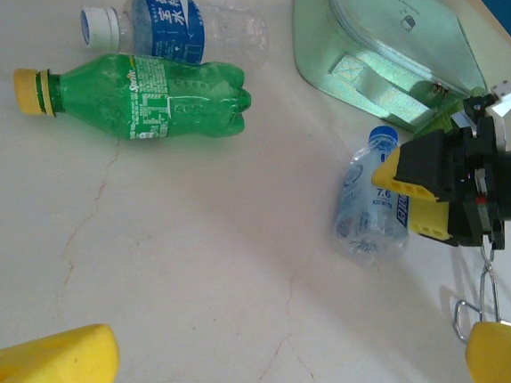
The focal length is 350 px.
1. Would the bottle seen at x=369, y=199 remain out ahead of the end effector after it moves 20 in forward? Reply YES or NO.
NO.
2. Looking at the image, is the bottle seen at x=369, y=199 situated on the gripper's left or right? Use a full sentence.
Relative to the end effector, the bottle seen at x=369, y=199 falls on the right.
